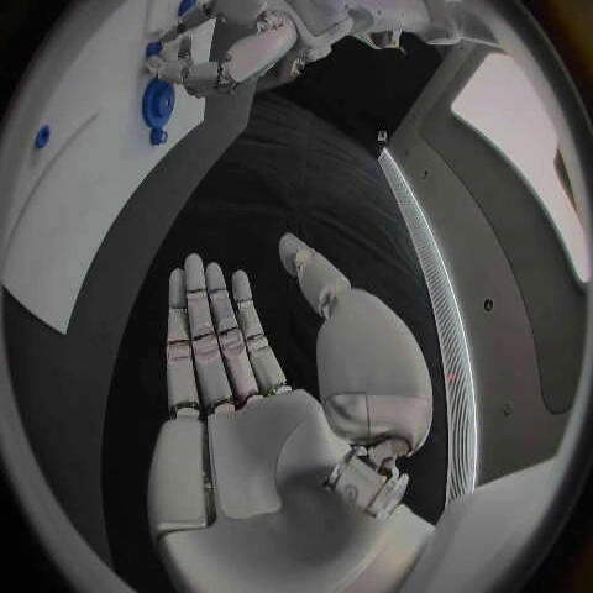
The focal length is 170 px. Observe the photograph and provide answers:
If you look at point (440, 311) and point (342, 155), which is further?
point (342, 155)

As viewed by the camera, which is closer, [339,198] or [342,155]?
[339,198]

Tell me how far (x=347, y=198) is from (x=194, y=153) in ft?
4.448

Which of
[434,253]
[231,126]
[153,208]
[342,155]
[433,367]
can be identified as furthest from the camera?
[342,155]

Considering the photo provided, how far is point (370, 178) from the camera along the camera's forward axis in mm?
1864

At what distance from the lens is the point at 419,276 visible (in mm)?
1436

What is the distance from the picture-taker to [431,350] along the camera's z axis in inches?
42.45

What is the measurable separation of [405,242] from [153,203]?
6.865 ft

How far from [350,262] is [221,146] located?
2.858 ft

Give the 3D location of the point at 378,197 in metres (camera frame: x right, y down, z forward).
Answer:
(1.056, -0.972, 1.727)

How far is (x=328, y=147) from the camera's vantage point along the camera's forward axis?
167.3cm

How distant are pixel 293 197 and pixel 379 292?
2.551 feet

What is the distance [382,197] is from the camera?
179.7cm

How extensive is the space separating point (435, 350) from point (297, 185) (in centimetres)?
159.8

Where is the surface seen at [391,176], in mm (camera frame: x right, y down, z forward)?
(1657, -1617, 2210)

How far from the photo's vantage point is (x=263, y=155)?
1085mm

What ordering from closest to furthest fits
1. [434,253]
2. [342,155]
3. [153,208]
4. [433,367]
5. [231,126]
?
[153,208], [231,126], [433,367], [434,253], [342,155]

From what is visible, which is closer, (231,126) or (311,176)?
(231,126)

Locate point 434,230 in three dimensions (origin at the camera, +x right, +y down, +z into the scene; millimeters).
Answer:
(1575, -585, 1380)

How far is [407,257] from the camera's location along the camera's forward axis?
1.450 meters

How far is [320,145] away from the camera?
1.630 m

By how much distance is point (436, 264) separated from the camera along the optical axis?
133.2 cm

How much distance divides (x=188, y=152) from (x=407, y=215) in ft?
8.075
